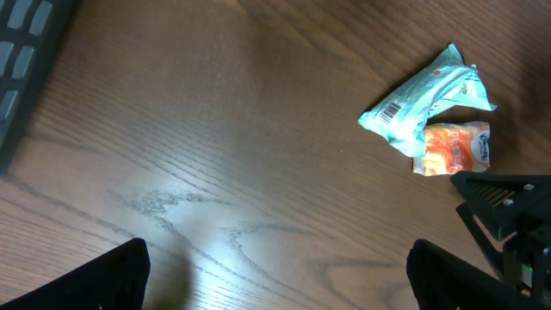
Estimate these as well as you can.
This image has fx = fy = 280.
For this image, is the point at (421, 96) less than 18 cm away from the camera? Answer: No.
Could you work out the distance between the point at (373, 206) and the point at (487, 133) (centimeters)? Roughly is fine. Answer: roughly 14 cm
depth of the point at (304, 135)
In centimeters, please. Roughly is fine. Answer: About 30 cm from the camera.
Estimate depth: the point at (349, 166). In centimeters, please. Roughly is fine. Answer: I'd estimate 31 cm.
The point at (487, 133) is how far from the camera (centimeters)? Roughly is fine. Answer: The point at (487, 133) sits about 29 cm away.
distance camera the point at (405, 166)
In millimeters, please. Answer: About 319 mm from the camera.
